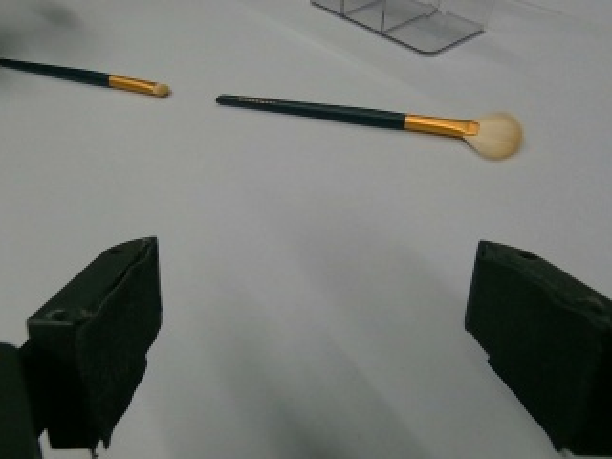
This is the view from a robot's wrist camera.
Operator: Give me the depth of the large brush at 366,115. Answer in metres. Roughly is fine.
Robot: 0.22
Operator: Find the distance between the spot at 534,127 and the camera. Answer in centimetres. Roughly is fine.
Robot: 22
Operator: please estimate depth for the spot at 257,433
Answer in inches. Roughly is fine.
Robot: 5
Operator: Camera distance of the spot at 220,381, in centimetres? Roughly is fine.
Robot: 14
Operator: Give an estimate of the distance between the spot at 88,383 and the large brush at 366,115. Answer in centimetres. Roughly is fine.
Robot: 19
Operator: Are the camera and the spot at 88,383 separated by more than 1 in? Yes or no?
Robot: Yes.
